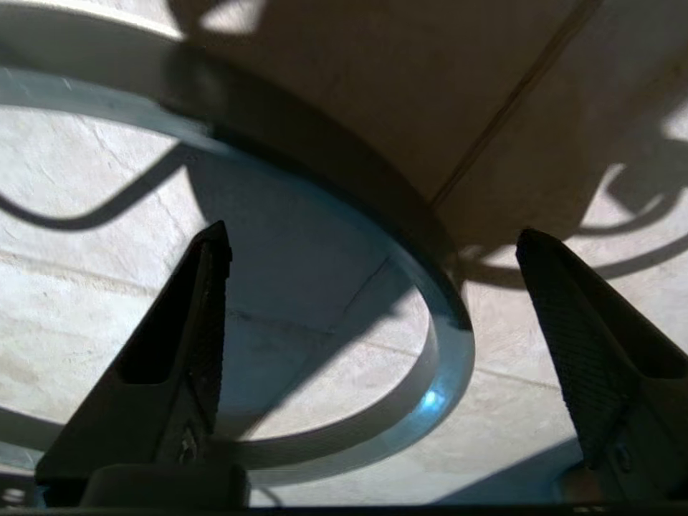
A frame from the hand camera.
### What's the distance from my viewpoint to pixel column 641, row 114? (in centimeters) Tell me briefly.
Approximately 12.1 cm.

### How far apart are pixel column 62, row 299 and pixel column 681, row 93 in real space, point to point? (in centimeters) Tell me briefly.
Looks like 20.9 cm.

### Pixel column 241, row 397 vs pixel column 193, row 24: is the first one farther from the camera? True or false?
true

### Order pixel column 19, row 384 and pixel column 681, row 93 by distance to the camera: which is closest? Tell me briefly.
Pixel column 681, row 93 is nearer the lens.

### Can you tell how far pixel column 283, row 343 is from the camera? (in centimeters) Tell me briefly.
17.5 cm or so.

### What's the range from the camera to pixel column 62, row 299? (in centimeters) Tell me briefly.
Looks like 17.2 cm.

